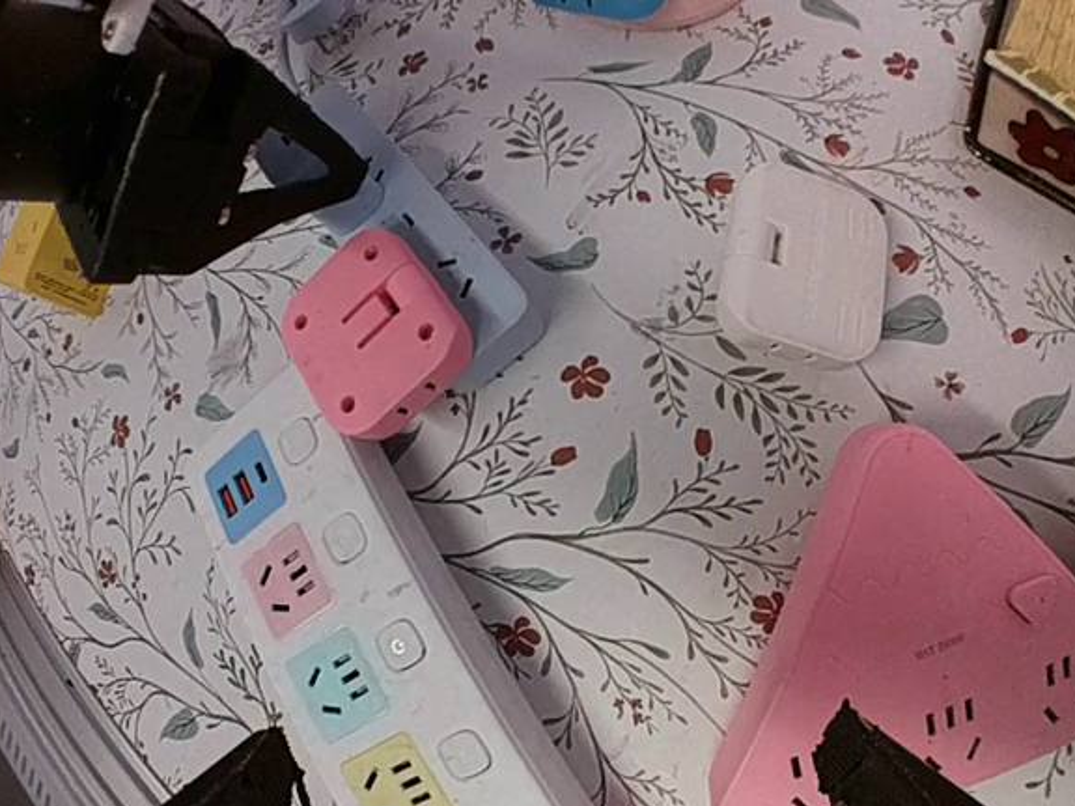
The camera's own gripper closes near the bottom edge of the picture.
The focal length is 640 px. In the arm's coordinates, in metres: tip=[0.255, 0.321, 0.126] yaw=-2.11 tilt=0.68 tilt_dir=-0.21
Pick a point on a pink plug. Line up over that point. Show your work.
Pink plug: at (376, 336)
Going straight down, the gripper lands at: (648, 662)
Offset right in the image: about -0.078 m
Offset up in the image: about 0.108 m
Image right, in the arm's axes = (cos(yaw), sin(yaw)) = (cos(-2.11), sin(-2.11)) = (-0.513, -0.858)
Image up, in the arm's axes = (-sin(yaw), cos(yaw)) = (0.858, -0.513)
Move = offset right * image right + offset up * image up = -0.078 * (-0.513, -0.858) + 0.108 * (0.858, -0.513) = (0.133, 0.012) m
New position = tip + move = (0.255, 0.321) + (0.133, 0.012) = (0.388, 0.333) m
Length of the move = sqrt(0.133^2 + 0.012^2) = 0.134 m
Lined up already (within 0.02 m)? 0.134 >= 0.02, so no
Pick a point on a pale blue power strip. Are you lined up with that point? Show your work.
Pale blue power strip: at (396, 200)
Going straight down, the gripper lands at: (648, 662)
Offset right in the image: about -0.083 m
Offset up in the image: about 0.173 m
Image right, in the arm's axes = (cos(yaw), sin(yaw)) = (cos(-2.11), sin(-2.11)) = (-0.513, -0.858)
Image up, in the arm's axes = (-sin(yaw), cos(yaw)) = (0.858, -0.513)
Move = offset right * image right + offset up * image up = -0.083 * (-0.513, -0.858) + 0.173 * (0.858, -0.513) = (0.191, -0.018) m
New position = tip + move = (0.255, 0.321) + (0.191, -0.018) = (0.446, 0.303) m
Length of the move = sqrt(0.191^2 + (-0.018)^2) = 0.192 m
Lined up (within 0.02 m)? 0.192 >= 0.02, so no
